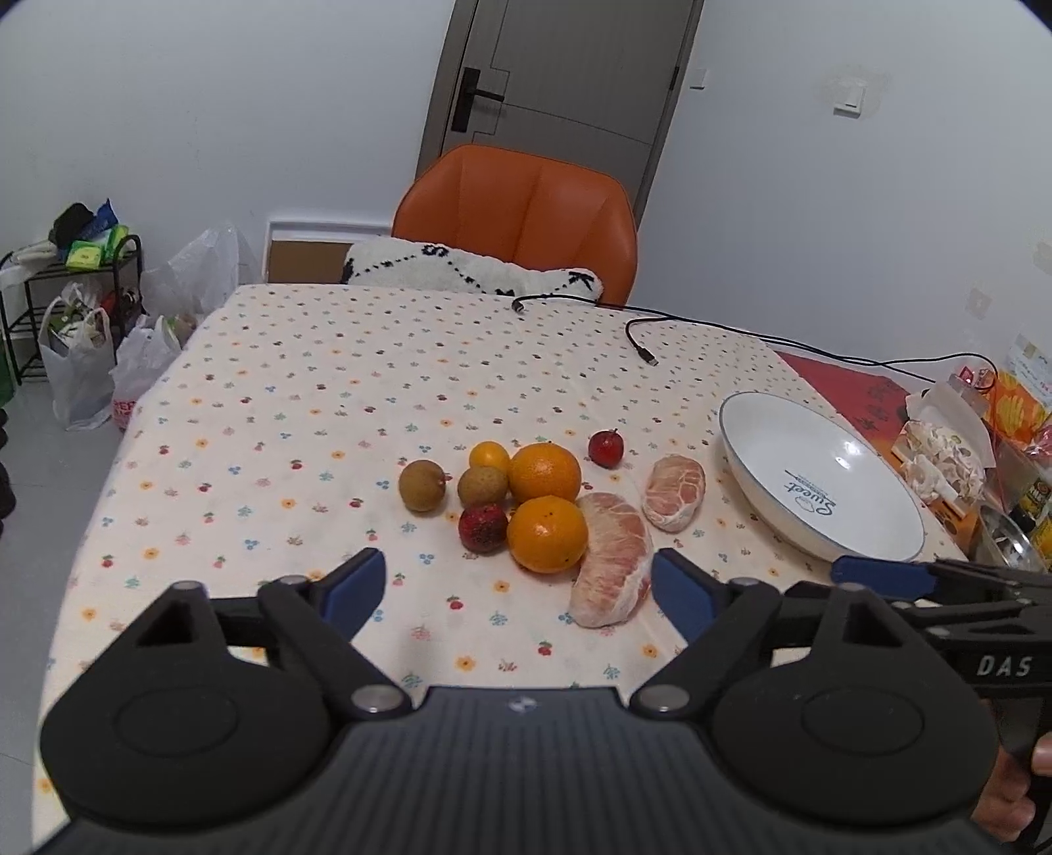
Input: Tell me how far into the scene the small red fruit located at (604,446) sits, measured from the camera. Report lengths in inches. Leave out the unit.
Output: 12.9
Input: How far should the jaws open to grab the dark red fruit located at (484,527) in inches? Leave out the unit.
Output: 1.0
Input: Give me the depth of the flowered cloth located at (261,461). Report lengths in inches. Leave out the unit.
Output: 10.2
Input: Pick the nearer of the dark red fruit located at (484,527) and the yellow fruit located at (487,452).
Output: dark red fruit
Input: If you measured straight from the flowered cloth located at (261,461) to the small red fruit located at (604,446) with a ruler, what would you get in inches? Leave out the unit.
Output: 8.7
